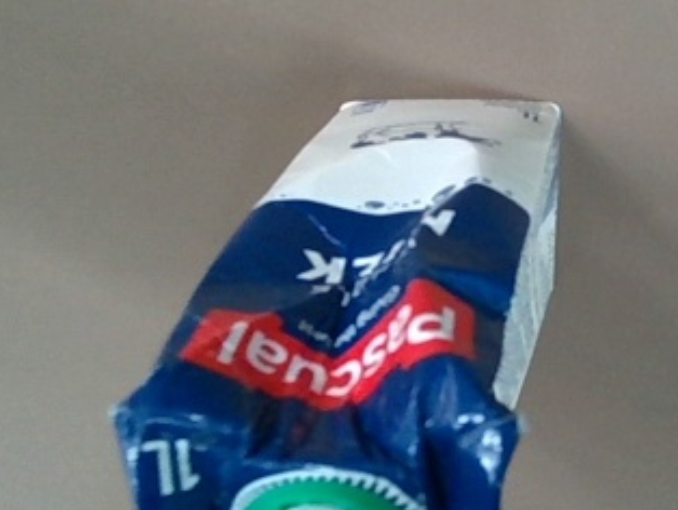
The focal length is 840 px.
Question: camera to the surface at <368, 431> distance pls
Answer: about 12.4cm

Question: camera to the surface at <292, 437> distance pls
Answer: about 12.3cm

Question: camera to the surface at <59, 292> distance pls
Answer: about 34.7cm

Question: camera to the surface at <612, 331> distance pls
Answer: about 29.7cm

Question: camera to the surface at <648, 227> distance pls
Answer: about 27.8cm

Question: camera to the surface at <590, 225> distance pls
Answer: about 28.3cm

